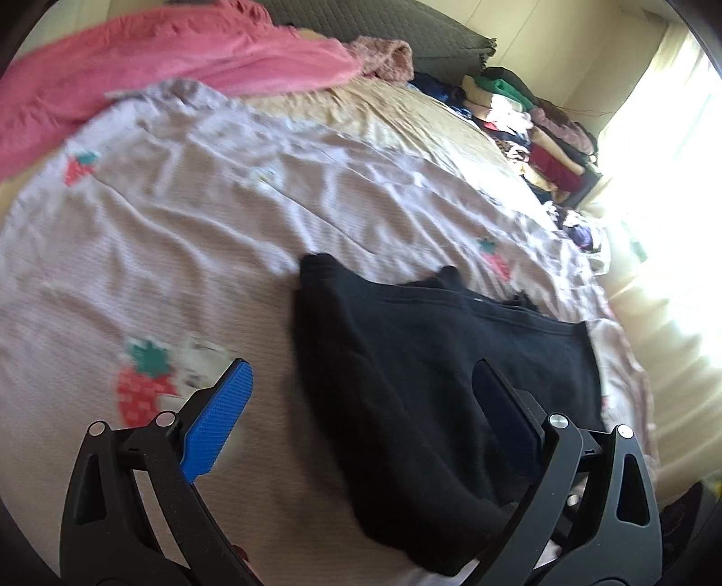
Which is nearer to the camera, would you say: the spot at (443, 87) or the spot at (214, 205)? the spot at (214, 205)
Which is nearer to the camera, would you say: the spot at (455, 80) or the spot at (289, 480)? the spot at (289, 480)
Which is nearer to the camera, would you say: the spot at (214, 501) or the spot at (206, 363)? the spot at (214, 501)
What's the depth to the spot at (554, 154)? 123.8 centimetres
